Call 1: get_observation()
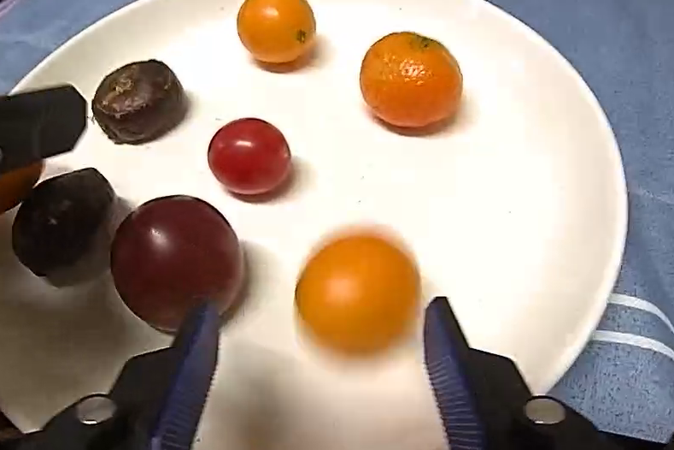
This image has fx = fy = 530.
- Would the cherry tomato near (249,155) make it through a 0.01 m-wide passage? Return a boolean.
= False
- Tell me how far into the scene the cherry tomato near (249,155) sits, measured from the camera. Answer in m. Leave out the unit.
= 0.187
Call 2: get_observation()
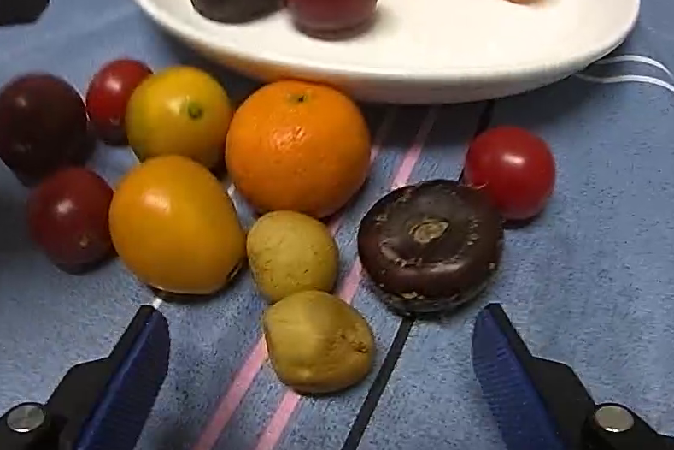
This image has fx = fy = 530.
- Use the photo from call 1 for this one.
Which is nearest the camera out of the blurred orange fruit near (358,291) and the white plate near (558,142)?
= blurred orange fruit
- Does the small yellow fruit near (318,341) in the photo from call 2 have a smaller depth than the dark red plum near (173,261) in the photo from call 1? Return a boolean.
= True
